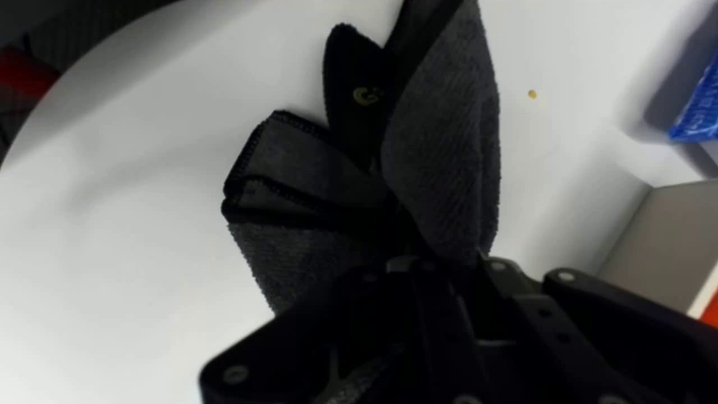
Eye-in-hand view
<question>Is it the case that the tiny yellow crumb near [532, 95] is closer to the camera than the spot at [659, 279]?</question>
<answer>no</answer>
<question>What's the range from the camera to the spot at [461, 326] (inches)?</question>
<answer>approx. 3.6 in</answer>
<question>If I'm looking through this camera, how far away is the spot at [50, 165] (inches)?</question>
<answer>approx. 8.1 in</answer>
